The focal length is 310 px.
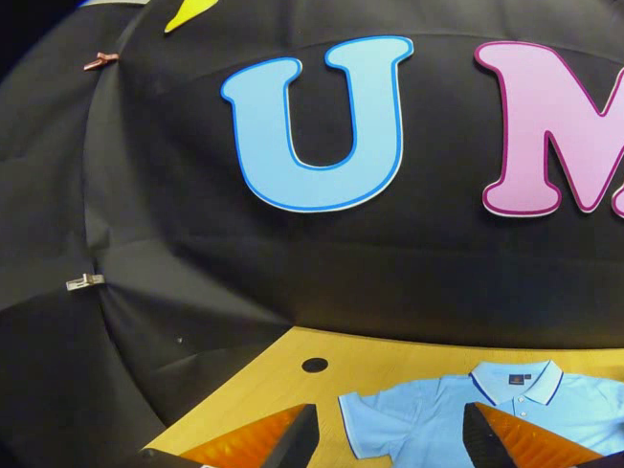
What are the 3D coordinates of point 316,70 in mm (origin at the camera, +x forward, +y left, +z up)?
(438, 13, 303)

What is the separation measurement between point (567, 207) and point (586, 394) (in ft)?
1.16

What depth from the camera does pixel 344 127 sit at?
1.463ft

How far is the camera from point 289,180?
50.8 centimetres

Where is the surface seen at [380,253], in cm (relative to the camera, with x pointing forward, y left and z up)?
(49.8, -11.3, -3.6)

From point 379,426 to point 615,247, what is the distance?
0.49 metres

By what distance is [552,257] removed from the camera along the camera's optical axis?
361mm

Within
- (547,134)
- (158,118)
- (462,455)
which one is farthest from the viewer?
(158,118)

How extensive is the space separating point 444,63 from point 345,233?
13.66 inches

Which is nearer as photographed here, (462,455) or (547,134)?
(462,455)

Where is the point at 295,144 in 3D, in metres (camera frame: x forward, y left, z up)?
(0.488, 0.034, 0.165)

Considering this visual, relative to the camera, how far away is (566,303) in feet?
1.22

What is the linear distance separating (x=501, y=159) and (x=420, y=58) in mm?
210

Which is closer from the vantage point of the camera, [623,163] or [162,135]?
[623,163]

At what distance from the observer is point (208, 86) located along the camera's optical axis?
1.750 ft

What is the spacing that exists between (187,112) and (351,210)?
43.4 centimetres

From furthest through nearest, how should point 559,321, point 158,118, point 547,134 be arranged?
point 158,118
point 559,321
point 547,134

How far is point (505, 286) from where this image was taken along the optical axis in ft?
1.37

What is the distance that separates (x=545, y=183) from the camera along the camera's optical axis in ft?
1.09

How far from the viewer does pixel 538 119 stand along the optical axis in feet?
1.02

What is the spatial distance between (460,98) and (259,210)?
1.300 feet

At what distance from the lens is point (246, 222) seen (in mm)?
587

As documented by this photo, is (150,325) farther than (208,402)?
Yes
